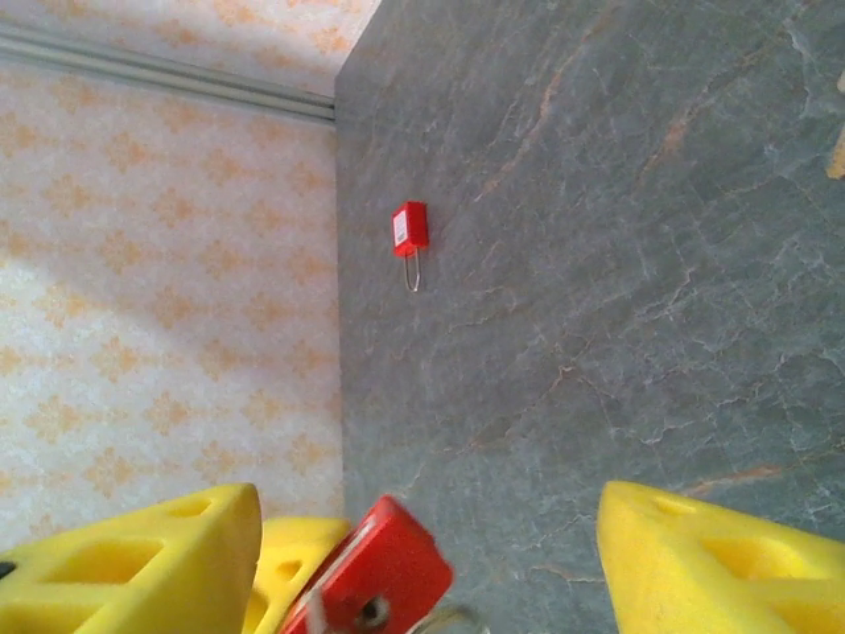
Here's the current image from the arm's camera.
distance, fingertips to the red padlock located at x=388, y=577 (inches): 1.2
